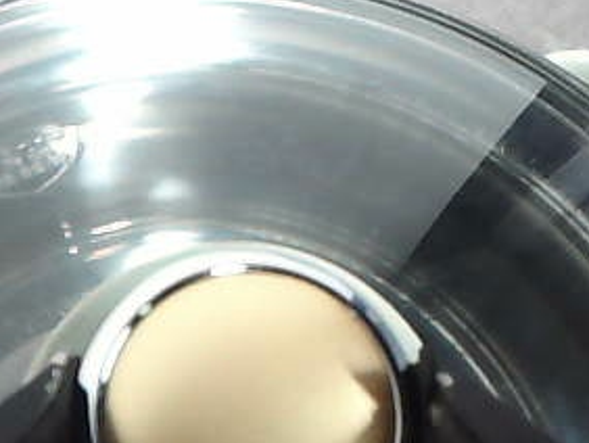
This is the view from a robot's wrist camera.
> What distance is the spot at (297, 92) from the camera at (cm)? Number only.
22.8
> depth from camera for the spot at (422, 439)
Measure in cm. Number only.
11.7
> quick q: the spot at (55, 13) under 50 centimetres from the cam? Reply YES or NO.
YES
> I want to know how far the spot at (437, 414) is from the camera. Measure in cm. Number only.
11.1
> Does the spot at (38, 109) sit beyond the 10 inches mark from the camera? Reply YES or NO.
NO
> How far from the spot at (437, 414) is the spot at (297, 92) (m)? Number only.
0.129
